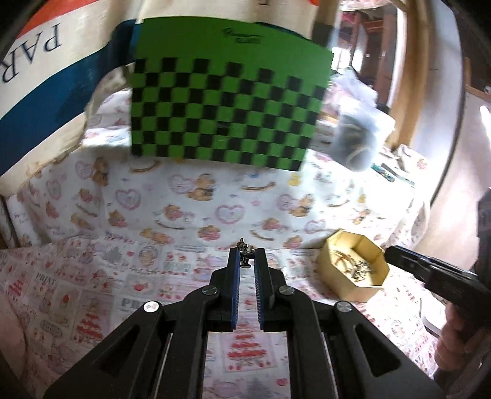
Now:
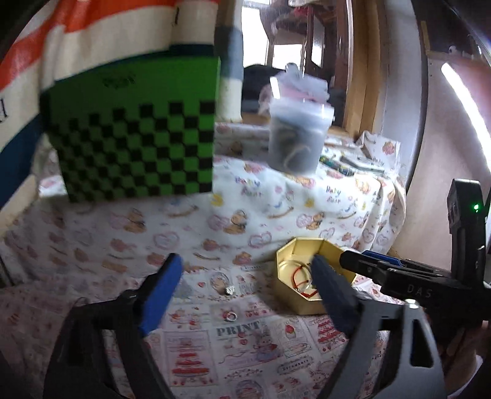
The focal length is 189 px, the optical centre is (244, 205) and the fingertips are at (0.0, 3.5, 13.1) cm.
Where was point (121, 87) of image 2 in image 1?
[243, 43]
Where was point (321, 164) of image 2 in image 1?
[367, 166]
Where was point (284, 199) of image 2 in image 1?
[345, 192]
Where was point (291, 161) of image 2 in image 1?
[354, 159]
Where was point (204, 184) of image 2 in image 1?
[296, 162]
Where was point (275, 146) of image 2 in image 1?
[341, 142]
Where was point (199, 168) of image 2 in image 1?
[297, 146]
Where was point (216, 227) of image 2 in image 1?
[283, 207]
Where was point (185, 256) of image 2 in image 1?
[241, 233]
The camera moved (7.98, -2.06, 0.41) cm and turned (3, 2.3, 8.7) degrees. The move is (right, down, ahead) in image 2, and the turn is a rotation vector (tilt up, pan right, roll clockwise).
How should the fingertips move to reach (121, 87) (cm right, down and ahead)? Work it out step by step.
In image 1: (243, 43)
Lens distortion: too large to triangulate
Depth ~ 11.1 cm
Right of the camera ~ -10.4 cm
Down from the camera ~ -10.0 cm
From the fingertips = (right, down, depth) - fingertips = (-10.4, -10.0, 11.1) - (0.0, 3.5, 13.1) = (-10.4, -13.5, -2.0) cm
Would closing now pinch that exact spot? no
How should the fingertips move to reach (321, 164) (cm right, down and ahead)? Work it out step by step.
In image 1: (367, 166)
Lens distortion: too large to triangulate
Depth ~ 32.6 cm
Right of the camera ~ 14.4 cm
Down from the camera ~ -7.7 cm
From the fingertips = (right, down, depth) - fingertips = (14.4, -7.7, 32.6) - (0.0, 3.5, 13.1) = (14.4, -11.2, 19.5) cm
Would closing now pinch that exact spot? no
